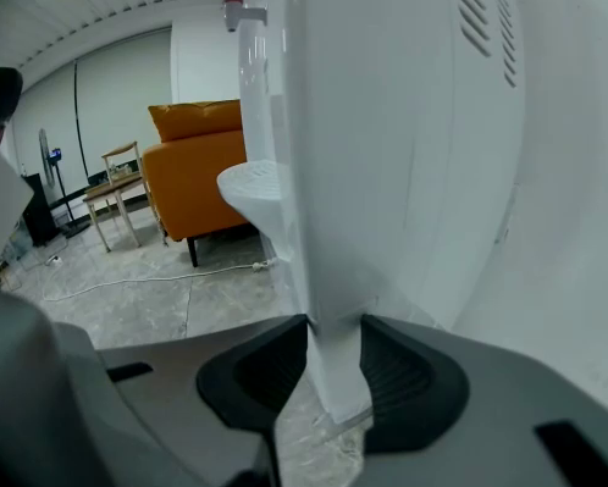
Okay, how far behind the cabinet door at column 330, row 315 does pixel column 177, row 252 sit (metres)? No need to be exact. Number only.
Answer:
0.88
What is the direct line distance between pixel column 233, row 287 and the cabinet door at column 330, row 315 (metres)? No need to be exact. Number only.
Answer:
0.70
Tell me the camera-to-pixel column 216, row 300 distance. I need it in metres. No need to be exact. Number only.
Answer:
0.66
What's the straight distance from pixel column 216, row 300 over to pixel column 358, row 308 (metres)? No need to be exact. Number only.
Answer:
0.68
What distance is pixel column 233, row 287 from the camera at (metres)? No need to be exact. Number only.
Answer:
0.71
